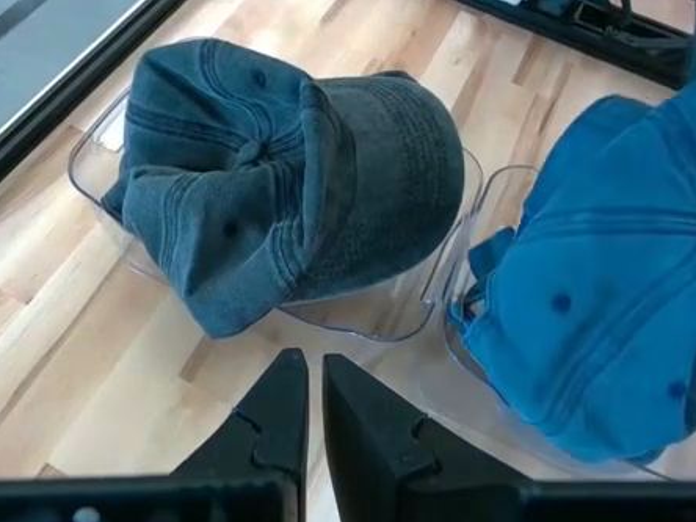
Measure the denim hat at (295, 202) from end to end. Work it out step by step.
True span ≈ 20.2 cm
Edges: (121, 171), (447, 229)
Span in pixels = sqrt((447 - 121)^2 + (229 - 171)^2) = 331 px
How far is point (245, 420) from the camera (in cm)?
7.3
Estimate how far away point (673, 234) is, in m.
0.228
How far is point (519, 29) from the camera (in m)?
0.577
